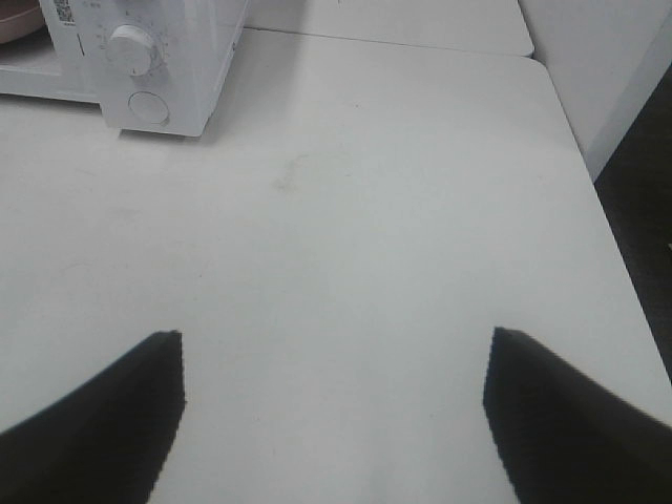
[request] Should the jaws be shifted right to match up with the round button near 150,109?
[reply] No.
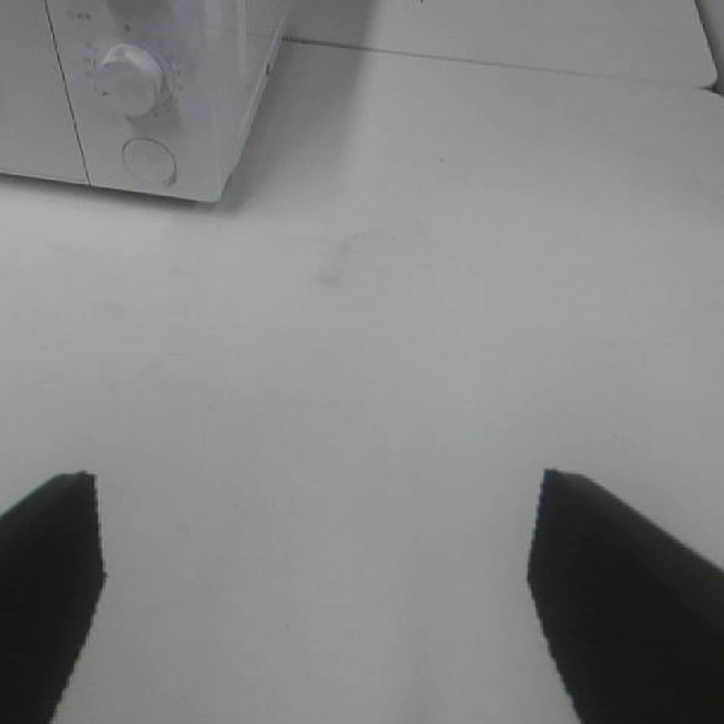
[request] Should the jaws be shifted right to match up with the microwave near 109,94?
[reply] No.
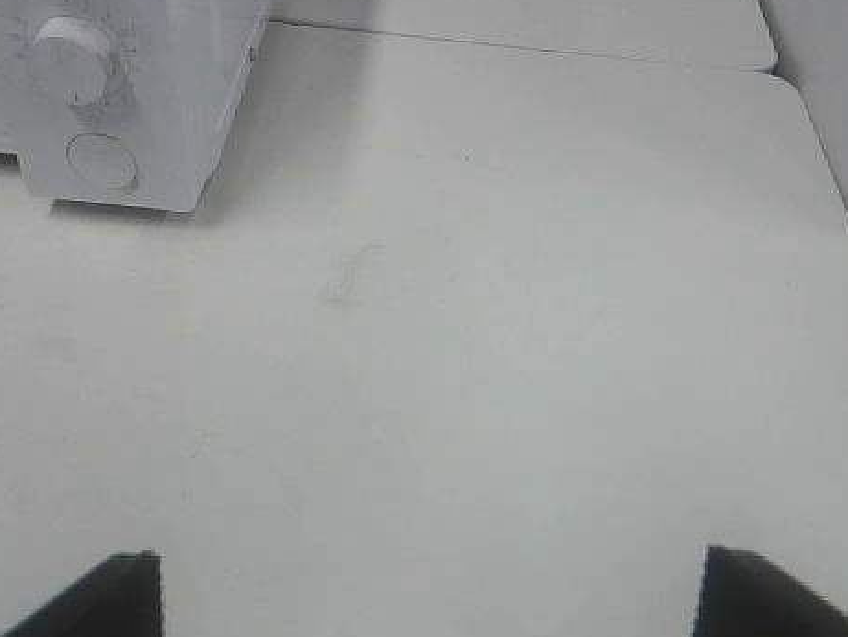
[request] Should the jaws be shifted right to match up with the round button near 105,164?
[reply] No.
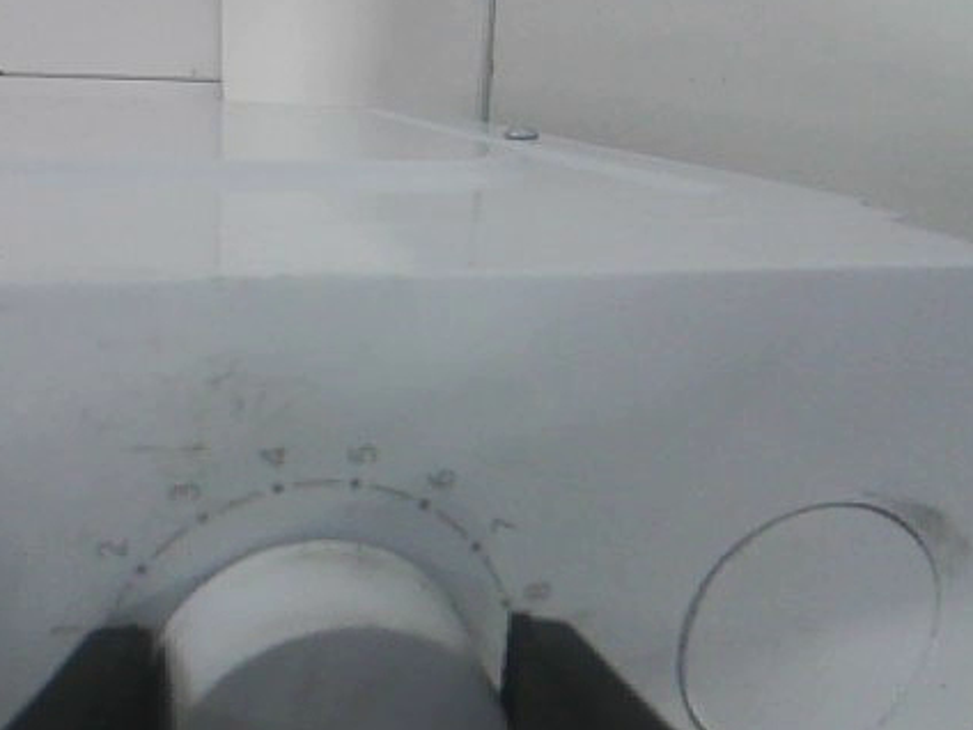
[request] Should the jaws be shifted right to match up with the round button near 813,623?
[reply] Yes.
